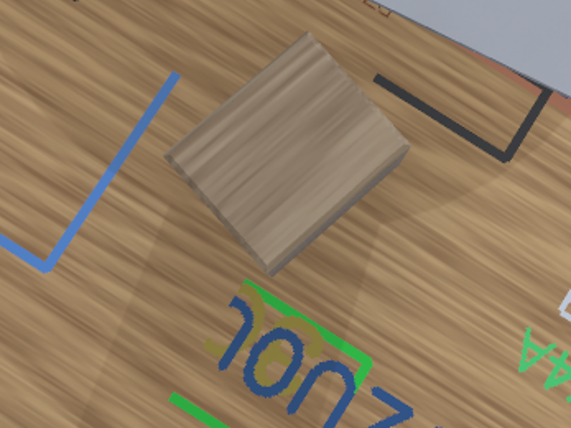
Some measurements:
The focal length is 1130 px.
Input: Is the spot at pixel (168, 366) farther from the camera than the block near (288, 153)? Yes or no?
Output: yes
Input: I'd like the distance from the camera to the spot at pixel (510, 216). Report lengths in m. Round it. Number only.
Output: 0.27
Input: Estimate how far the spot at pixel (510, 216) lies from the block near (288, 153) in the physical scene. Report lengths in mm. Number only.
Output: 67
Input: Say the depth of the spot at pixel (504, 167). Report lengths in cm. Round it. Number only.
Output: 27
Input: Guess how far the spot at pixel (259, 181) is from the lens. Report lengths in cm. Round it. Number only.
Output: 24
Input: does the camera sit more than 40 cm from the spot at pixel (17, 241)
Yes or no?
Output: no
